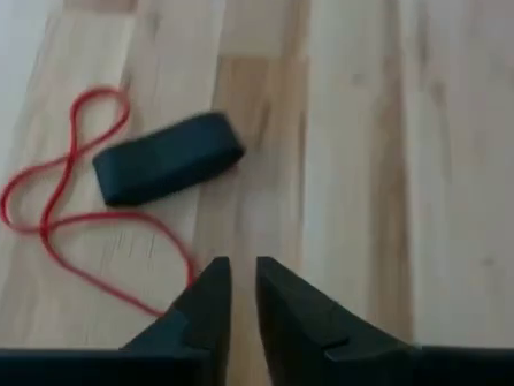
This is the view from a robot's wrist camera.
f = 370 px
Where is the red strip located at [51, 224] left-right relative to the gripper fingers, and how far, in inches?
3.0 inches left, more or less.

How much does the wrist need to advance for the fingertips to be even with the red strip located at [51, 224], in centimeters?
That'd be 4.6 centimeters.

